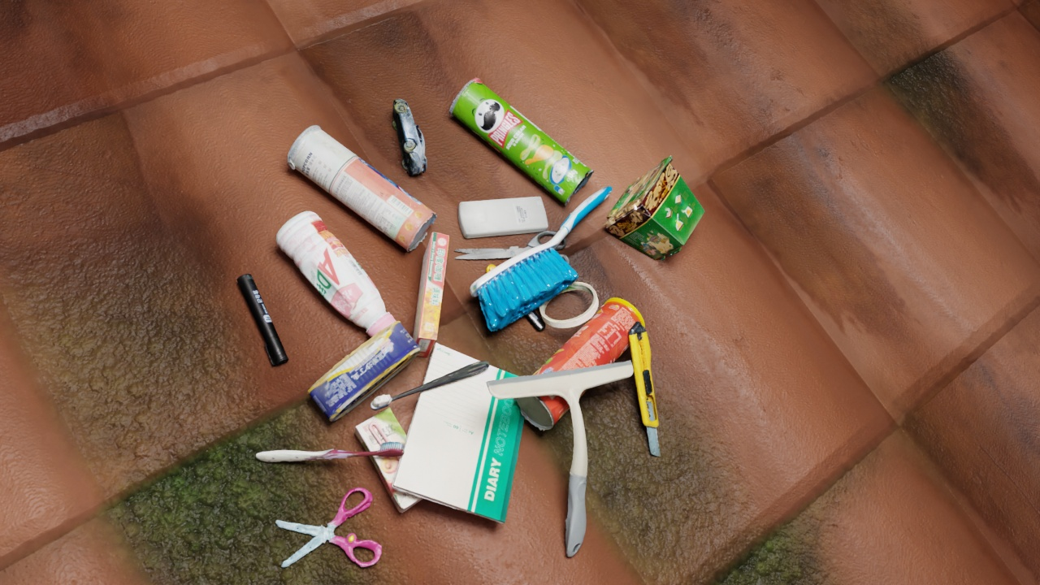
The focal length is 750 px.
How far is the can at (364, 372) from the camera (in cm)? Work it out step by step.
Edges: (318, 408), (409, 334)
Real size parallel to the image plane ≈ 15.1 cm
Size in pixels = √((409 − 318)² + (408 − 334)²) = 117 px
Depth = focal length × real size / size in pixels = 750 × 15.1 / 117 = 96.8 cm
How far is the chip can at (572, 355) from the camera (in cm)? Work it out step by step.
Edges: (633, 306), (525, 419)
Real size parallel to the image plane ≈ 21.8 cm
Size in pixels = √((633 − 525)² + (419 − 306)²) = 156 px
Depth = focal length × real size / size in pixels = 750 × 21.8 / 156 = 104.8 cm
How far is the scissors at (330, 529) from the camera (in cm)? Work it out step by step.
Edges: (283, 560), (378, 560)
Real size parallel to the image plane ≈ 11.6 cm
Size in pixels = 378 − 283 = 95 px
Depth = focal length × real size / size in pixels = 750 × 11.6 / 95 = 91.6 cm
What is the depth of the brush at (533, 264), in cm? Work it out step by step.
Edges: (471, 293), (612, 189)
Real size parallel to the image plane ≈ 25.7 cm
Size in pixels = √((612 − 471)² + (293 − 189)²) = 175 px
Depth = focal length × real size / size in pixels = 750 × 25.7 / 175 = 110.1 cm
